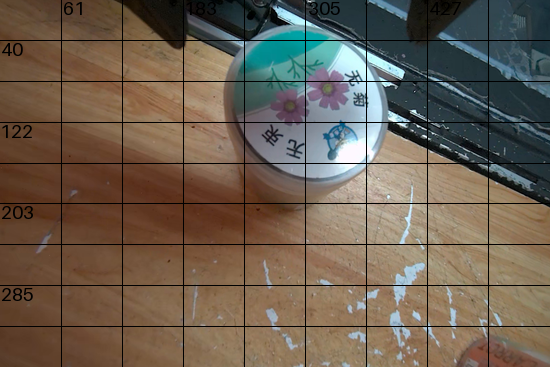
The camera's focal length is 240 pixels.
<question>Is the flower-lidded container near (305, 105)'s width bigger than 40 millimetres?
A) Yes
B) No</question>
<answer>A) Yes</answer>
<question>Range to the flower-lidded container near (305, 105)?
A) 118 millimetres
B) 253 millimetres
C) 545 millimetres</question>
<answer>A) 118 millimetres</answer>
